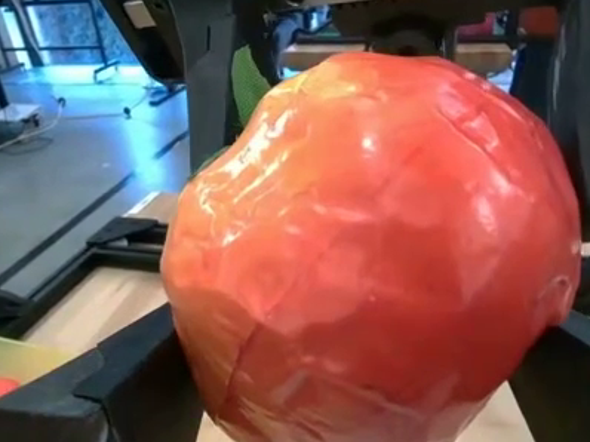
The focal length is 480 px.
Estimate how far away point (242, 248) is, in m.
0.070
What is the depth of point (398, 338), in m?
0.065
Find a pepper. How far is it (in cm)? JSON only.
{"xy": [368, 238], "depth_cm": 6.5}
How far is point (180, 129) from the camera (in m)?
3.673
